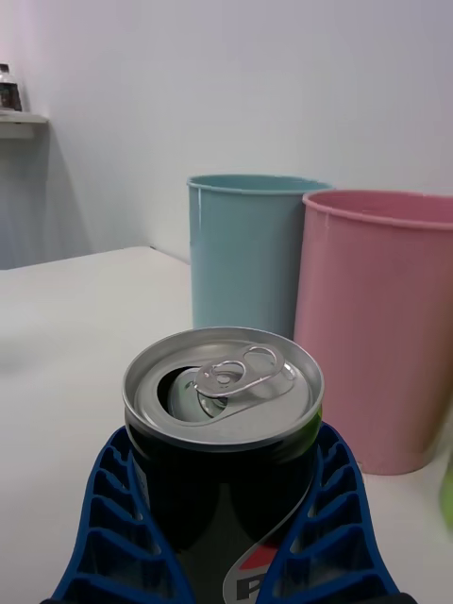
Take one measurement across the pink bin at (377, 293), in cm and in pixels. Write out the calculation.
Real size ≈ 26.4 cm
Edge pixels: (373, 191), (373, 472)
Apparent size = 472 - 191 = 281 px
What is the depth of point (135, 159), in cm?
90.2
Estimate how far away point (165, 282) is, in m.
0.724
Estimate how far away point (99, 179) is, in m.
1.081
